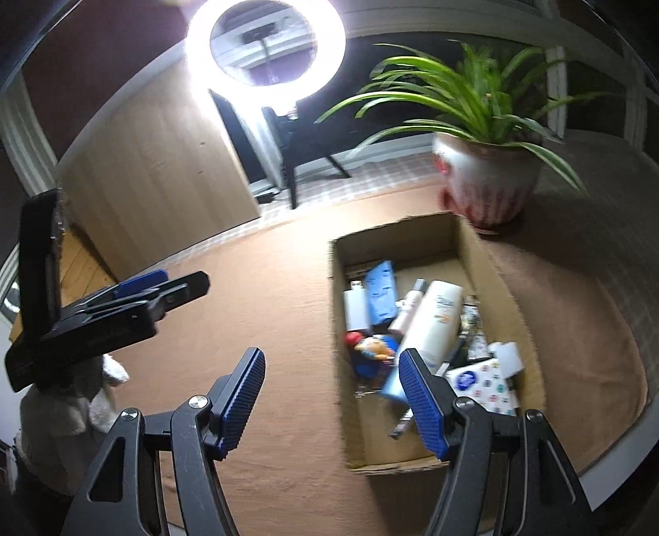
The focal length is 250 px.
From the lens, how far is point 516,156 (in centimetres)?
20.2

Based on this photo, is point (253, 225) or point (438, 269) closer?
point (438, 269)

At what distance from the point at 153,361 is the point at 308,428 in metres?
0.323

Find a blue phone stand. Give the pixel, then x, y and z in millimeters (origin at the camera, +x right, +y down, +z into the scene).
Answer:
(380, 286), at (59, 1, 295)

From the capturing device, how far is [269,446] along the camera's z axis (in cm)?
23.5

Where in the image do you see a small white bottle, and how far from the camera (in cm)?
[355, 307], 26.7 cm

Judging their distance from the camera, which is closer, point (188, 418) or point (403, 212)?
point (188, 418)

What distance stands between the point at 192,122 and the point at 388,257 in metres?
0.467

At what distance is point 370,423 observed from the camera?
0.221 m

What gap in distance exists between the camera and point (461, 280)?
0.937 feet

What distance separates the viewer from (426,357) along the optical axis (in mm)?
214

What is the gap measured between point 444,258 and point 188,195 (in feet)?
1.738

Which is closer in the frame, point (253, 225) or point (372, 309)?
point (372, 309)

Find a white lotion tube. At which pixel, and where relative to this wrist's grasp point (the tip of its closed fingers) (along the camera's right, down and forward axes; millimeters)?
[434, 325], offset (100, 3, 103)

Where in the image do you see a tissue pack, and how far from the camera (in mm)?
(480, 381), 180 mm

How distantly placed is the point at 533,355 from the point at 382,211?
0.333 m

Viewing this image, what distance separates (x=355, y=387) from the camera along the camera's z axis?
24.1 cm

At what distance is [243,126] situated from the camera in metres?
0.467

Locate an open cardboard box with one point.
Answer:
(506, 284)

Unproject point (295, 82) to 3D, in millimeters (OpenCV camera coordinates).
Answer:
(-59, -347, 330)

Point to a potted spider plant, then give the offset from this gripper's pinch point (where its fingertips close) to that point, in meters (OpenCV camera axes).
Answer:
(489, 185), offset (0.190, -0.156, 0.115)

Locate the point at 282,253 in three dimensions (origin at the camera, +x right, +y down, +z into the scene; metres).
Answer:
(-0.082, -0.054, 0.425)

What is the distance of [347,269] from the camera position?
340mm
